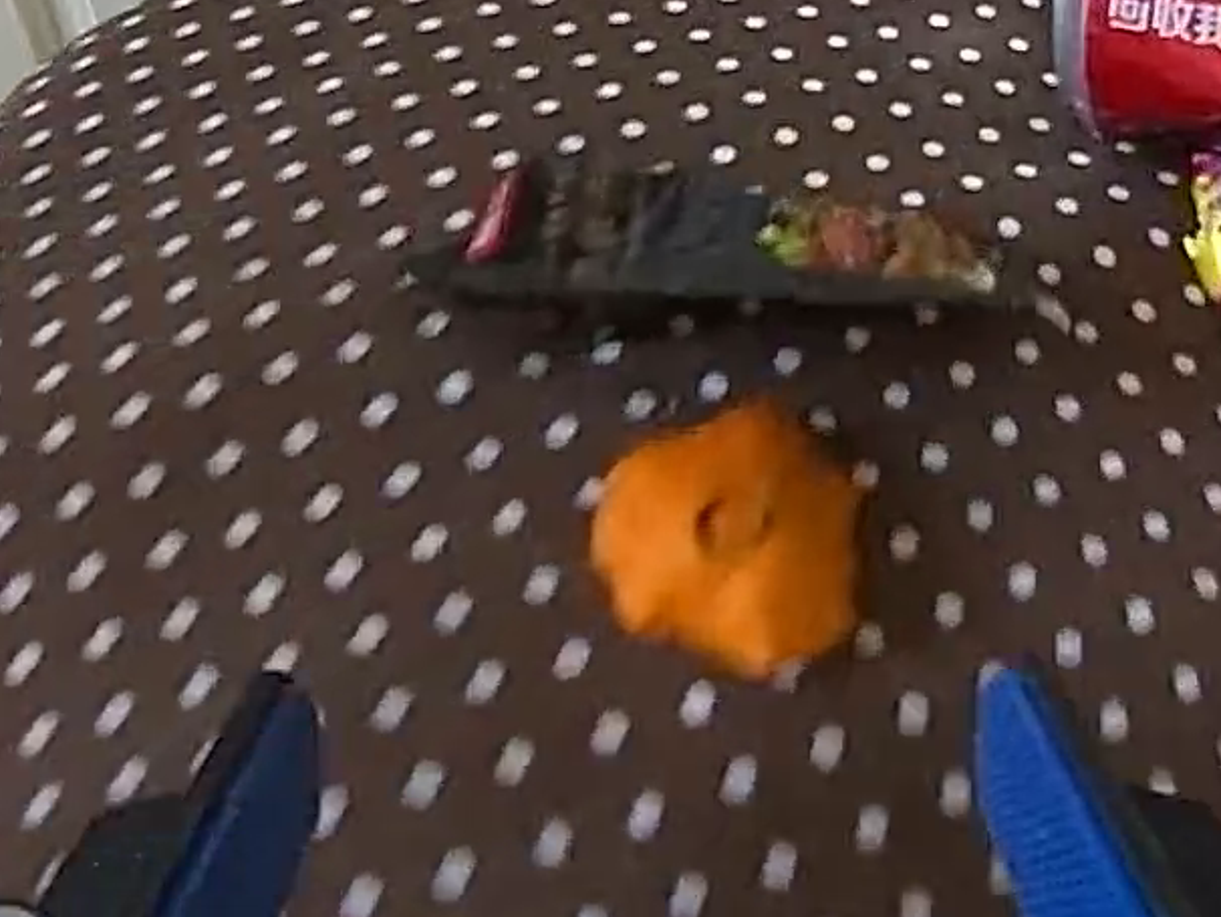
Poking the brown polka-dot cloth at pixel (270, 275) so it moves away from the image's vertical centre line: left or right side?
Right
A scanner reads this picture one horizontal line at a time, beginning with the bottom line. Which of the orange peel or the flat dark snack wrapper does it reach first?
The orange peel
